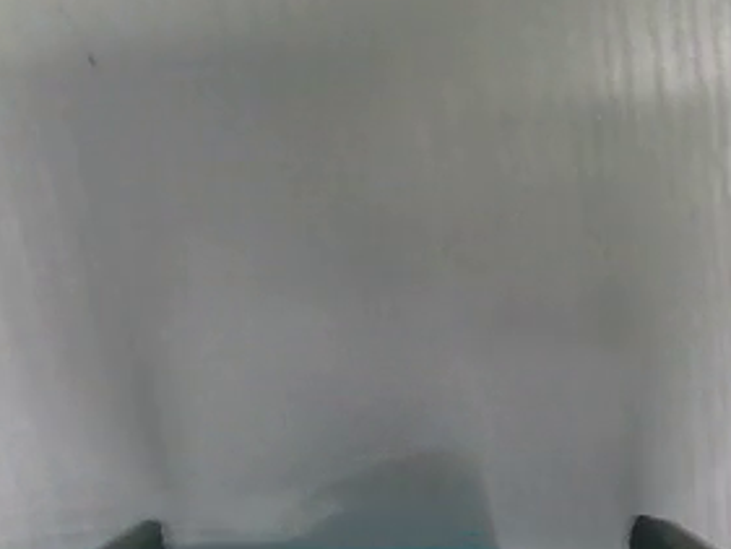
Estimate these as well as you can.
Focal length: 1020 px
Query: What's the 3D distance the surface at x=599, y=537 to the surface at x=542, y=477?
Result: 1.4 centimetres
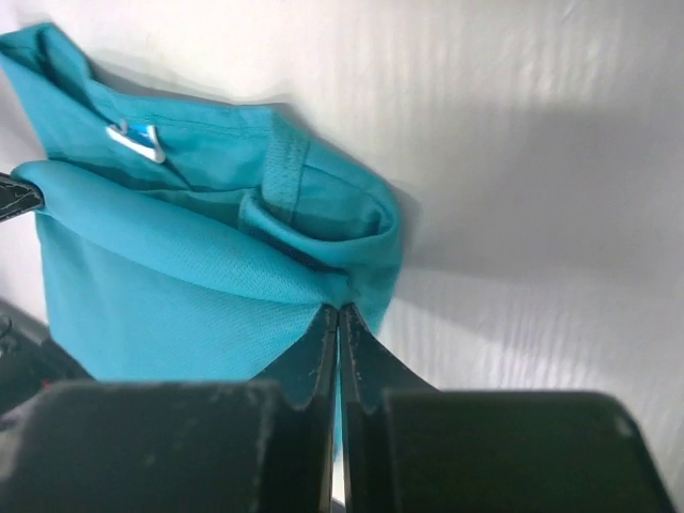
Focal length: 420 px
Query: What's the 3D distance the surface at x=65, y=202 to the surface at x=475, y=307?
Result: 22.7 centimetres
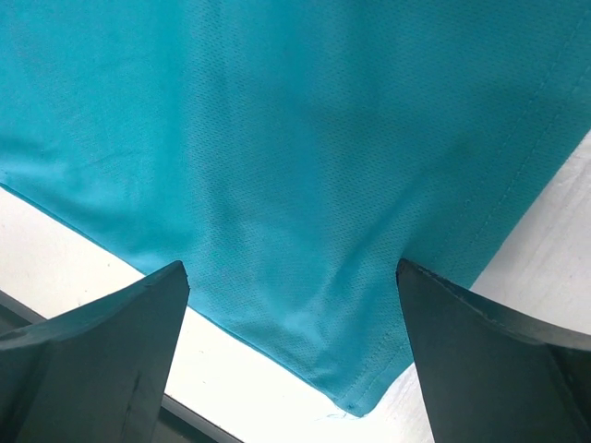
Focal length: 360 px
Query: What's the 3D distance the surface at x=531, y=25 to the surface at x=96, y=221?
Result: 23.6 centimetres
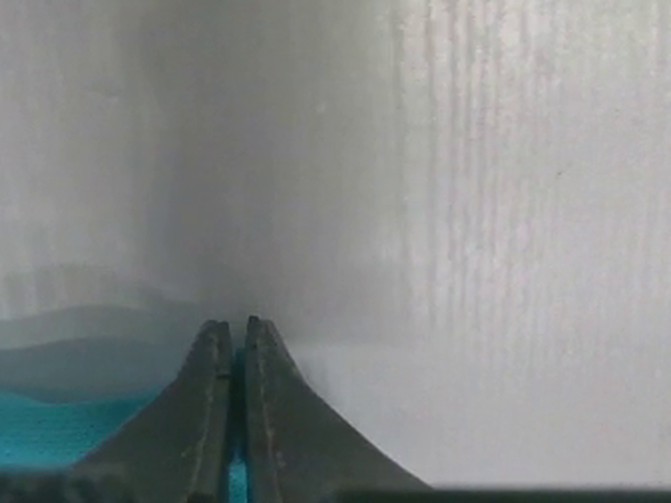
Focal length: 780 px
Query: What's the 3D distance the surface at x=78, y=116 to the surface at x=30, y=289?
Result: 3.8 centimetres
